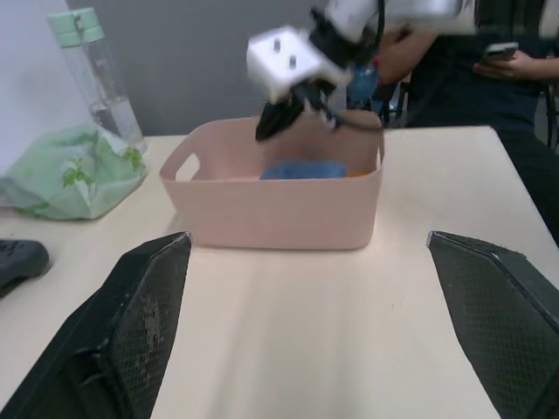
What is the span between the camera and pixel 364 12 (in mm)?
277

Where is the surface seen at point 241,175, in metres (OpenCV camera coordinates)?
(-0.054, -0.048, 0.500)

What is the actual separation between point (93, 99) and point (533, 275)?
2.212 ft

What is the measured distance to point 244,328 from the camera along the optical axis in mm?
310

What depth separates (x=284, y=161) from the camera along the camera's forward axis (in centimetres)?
46.8

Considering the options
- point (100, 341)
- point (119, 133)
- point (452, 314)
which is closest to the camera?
point (100, 341)

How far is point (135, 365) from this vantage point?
0.062 metres

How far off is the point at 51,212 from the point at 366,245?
44.0 centimetres

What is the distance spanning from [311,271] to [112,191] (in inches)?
12.82

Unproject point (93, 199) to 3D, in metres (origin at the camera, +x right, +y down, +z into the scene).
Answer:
(-0.257, -0.012, 0.474)

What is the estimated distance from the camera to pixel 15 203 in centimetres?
51.8

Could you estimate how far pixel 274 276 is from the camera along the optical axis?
0.355 m

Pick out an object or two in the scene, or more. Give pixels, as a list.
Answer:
- pink tub [274, 210]

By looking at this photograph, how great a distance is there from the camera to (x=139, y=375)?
63 mm

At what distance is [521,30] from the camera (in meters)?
0.256

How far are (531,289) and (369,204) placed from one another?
254 millimetres

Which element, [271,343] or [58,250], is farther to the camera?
[58,250]

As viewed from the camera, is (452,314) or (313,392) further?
(313,392)
